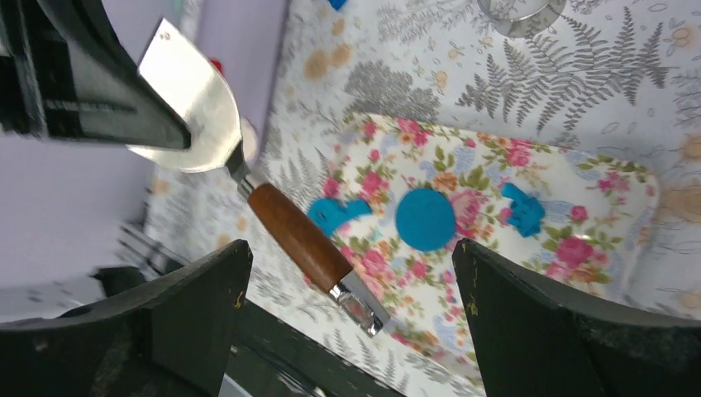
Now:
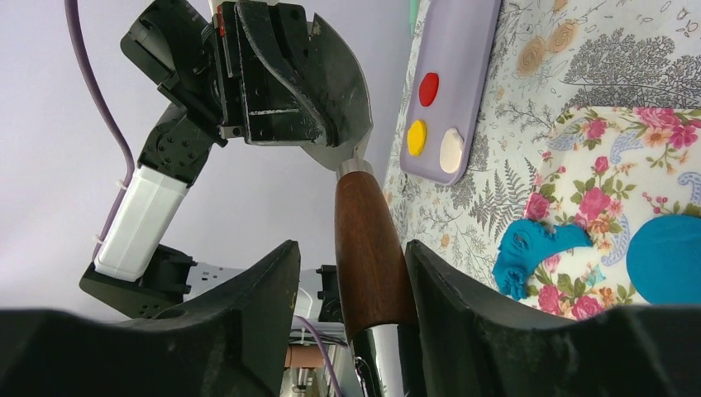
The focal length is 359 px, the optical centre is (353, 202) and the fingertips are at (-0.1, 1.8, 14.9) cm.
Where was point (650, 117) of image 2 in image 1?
[404, 124]
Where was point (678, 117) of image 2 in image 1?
[419, 126]
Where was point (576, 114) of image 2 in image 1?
[357, 117]
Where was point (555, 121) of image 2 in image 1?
[342, 121]
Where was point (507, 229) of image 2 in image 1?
[310, 207]
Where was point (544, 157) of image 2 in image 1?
[335, 149]
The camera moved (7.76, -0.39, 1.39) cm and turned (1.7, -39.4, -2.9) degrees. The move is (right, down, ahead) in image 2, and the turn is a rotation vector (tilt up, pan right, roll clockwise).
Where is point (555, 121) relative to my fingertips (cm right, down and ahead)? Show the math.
Same point in image 1: (342, 121)
Lens distortion: small
Without the rotation = (342, 121) rotated by (-1.7, 39.4, 2.9) degrees = (634, 120)
Shift in x = 634 - 555 = 79 px
Pixels from centre = 634 - 353 = 281 px
Depth = (focal length * move right - pixels from centre * move ahead) / shift = (359 * 7.76 - 281 * 1.39) / 79 = (2785.84 - 390.59) / 79 = 2395.25 / 79 = 30.3 cm
Right of the camera ≈ 17.2 cm
Down from the camera ≈ -6.9 cm
From the fingertips = (right, down, depth) - fingertips = (17.2, -6.9, 30.3) - (-0.1, 1.8, 14.9) = (17.3, -8.7, 15.4) cm
Would the fingertips close on that exact spot? no
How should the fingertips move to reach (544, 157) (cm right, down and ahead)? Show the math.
Same point in image 1: (335, 149)
Lens distortion: small
Without the rotation = (335, 149) rotated by (-1.7, 39.4, 2.9) degrees = (622, 155)
Shift in x = 622 - 544 = 78 px
Pixels from centre = 622 - 353 = 269 px
Depth = (focal length * move right - pixels from centre * move ahead) / shift = (359 * 7.76 - 269 * 1.39) / 78 = (2785.84 - 373.91) / 78 = 2411.93 / 78 = 30.9 cm
Right of the camera = (x - centre x) * depth / focal length = (544 - 353) * 30.9 / 359 = 16.4 cm
Down from the camera = (y - centre y) * depth / focal length = (157 - 202) * 30.9 / 359 = -3.9 cm
From the fingertips = (right, down, depth) - fingertips = (16.4, -3.9, 30.9) - (-0.1, 1.8, 14.9) = (16.5, -5.7, 16.0) cm
Would the fingertips close on that exact spot? no
